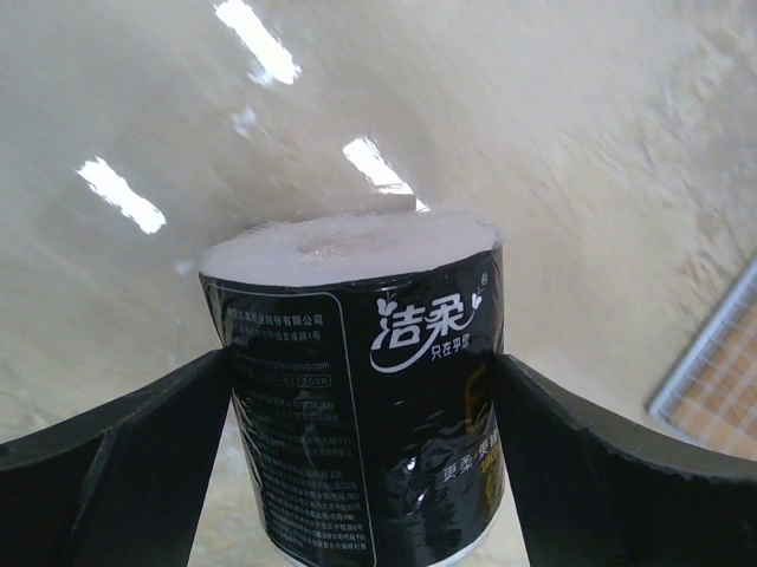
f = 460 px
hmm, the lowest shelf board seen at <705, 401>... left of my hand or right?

right

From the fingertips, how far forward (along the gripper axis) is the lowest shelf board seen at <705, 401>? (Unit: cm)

5.1 cm

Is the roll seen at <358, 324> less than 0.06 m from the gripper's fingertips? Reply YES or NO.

YES

